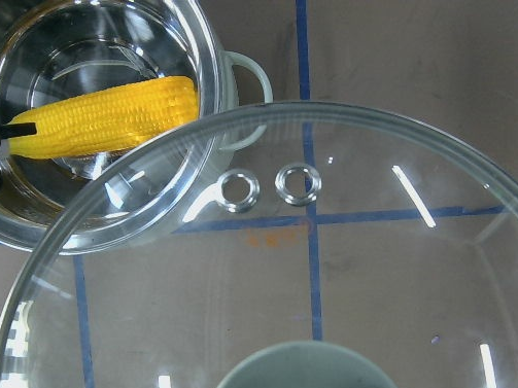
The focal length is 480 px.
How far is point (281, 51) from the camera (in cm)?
46.5
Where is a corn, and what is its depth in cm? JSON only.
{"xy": [114, 118], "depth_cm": 38.6}
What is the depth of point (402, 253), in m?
0.466
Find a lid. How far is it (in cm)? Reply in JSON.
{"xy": [356, 231], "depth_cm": 46.7}
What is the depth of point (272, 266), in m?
0.462
